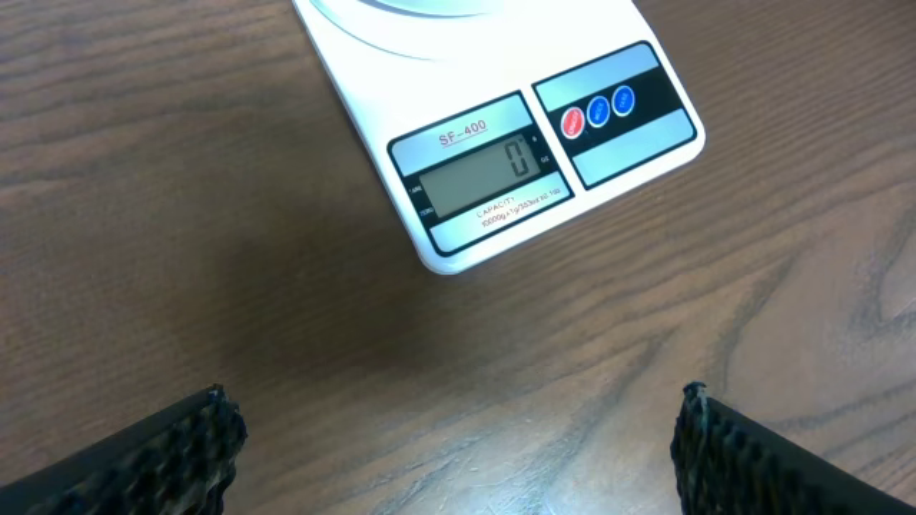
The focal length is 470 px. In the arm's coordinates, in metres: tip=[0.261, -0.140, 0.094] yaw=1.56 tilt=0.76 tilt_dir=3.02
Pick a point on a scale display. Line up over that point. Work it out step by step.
Scale display: at (483, 172)
Going straight down, the gripper lands at: (432, 412)
Error right in the picture ≈ 0.019 m
Error up in the picture ≈ 0.099 m
Picture right, in the arm's axes = (cos(yaw), sin(yaw)) = (cos(1.56), sin(1.56)) = (0.011, 1.000)
Picture up, in the arm's axes = (-sin(yaw), cos(yaw)) = (-1.000, 0.011)
Move = error right · picture right + error up · picture up = 0.019 · (0.011, 1.000) + 0.099 · (-1.000, 0.011) = (-0.099, 0.020) m
Goal = tip + move = (0.261, -0.140) + (-0.099, 0.020) = (0.162, -0.120) m
Distance to move = √((-0.099)² + 0.020²) = 0.101 m
Lined up already (within 0.02 m)? 0.101 ≥ 0.02, so no
